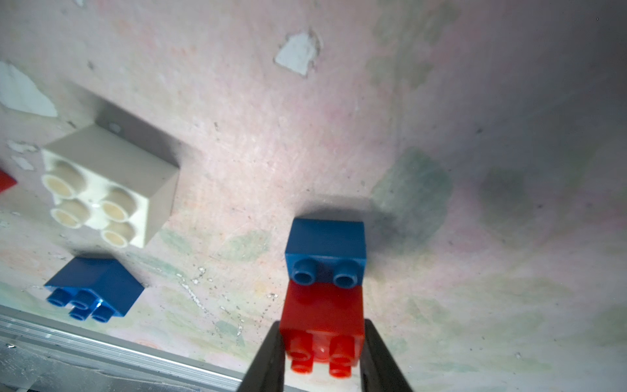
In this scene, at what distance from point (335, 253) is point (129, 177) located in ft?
0.258

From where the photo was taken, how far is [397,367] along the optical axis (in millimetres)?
67

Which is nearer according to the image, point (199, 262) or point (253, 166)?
point (253, 166)

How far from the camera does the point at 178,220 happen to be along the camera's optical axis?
0.365 ft

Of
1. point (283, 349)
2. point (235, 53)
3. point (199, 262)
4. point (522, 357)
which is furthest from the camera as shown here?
point (522, 357)

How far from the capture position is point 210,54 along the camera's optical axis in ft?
0.216

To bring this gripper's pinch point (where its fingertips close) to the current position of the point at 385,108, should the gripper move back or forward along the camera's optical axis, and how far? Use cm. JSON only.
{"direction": "back", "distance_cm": 2.6}

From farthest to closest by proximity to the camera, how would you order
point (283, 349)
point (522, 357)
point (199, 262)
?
point (522, 357) > point (199, 262) > point (283, 349)

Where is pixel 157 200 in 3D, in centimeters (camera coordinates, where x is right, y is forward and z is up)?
(-6.0, 8.4, 0.0)

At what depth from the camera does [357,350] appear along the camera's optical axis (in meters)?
0.084

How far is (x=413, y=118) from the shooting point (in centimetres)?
7.1

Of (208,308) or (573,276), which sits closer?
(573,276)

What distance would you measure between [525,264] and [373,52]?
11.5 centimetres

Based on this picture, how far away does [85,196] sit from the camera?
79 mm

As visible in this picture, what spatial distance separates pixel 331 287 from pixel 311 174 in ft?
0.146

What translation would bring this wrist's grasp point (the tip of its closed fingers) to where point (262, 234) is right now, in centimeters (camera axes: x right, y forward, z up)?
(-2.7, 1.5, 3.5)

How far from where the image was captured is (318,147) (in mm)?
80

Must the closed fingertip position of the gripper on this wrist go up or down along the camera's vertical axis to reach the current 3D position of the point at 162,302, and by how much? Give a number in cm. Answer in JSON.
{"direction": "down", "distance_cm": 2.2}

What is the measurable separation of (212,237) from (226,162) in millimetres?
47

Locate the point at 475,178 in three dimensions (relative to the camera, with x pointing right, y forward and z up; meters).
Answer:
(0.059, 0.081, 0.008)

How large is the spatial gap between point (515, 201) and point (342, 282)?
0.239 ft

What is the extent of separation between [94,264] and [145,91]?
0.125 metres

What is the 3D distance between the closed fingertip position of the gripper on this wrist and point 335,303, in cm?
1.6

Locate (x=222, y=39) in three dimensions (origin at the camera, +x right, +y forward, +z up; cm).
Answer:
(-2.6, 6.3, 4.3)

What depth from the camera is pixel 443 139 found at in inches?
2.90

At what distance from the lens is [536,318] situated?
130 millimetres
